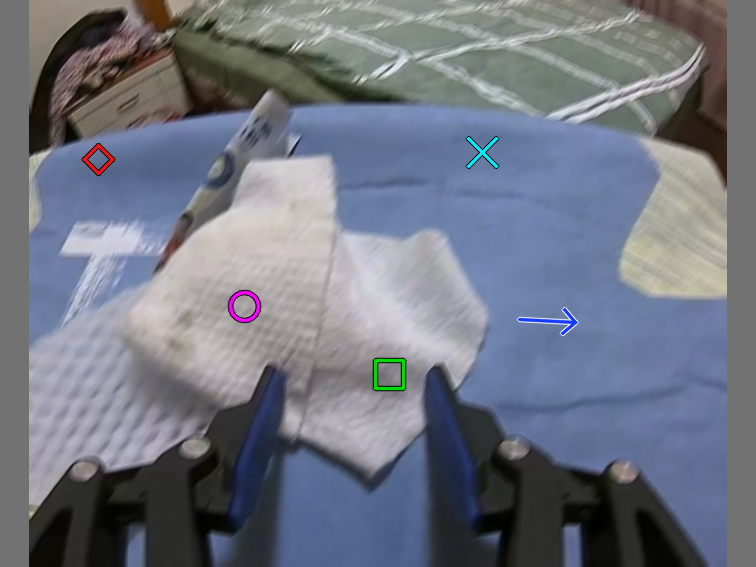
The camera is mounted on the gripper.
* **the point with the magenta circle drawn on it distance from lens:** 5 inches
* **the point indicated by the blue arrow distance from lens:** 6 inches
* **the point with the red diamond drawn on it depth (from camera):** 9 inches
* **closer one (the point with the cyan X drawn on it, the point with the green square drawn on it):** the point with the green square drawn on it
